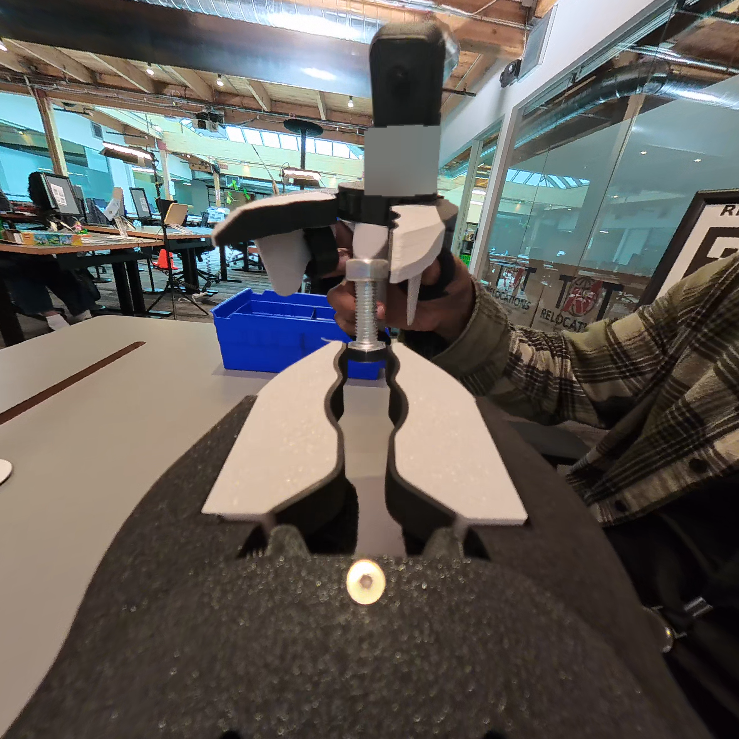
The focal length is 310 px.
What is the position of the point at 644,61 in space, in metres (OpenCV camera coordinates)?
(2.339, -2.624, 2.637)

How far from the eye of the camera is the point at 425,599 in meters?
0.048

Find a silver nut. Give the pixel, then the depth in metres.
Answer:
(367, 270), 0.123 metres

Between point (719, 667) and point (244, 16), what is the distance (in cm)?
447.5

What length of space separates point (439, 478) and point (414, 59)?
23.1 centimetres

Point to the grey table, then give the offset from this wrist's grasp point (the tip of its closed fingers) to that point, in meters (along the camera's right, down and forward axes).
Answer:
(100,400), offset (-0.351, 0.050, 0.261)

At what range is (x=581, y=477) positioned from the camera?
40.5cm

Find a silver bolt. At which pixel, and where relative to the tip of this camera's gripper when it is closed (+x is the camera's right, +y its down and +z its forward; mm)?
(366, 311), offset (-1, -14, -14)

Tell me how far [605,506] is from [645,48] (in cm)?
408.5

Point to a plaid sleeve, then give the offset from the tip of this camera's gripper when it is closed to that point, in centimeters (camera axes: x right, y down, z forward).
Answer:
(599, 380), offset (27.9, 2.3, 23.1)

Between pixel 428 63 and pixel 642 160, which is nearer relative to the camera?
pixel 428 63

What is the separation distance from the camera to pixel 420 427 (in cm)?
8.4

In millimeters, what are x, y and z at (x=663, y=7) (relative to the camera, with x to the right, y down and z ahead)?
(1771, -2181, 1866)

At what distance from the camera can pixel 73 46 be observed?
324.7cm

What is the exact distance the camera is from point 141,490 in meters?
0.284

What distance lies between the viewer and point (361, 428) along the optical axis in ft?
1.350

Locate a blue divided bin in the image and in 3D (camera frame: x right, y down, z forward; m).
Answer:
[272,331], at (-0.155, -0.060, 0.495)

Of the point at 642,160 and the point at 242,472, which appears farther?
the point at 642,160

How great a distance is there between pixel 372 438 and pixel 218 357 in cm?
34.6

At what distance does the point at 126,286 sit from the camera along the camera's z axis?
280.6 centimetres

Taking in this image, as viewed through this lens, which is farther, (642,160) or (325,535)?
(642,160)

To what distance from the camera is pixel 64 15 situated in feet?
10.097
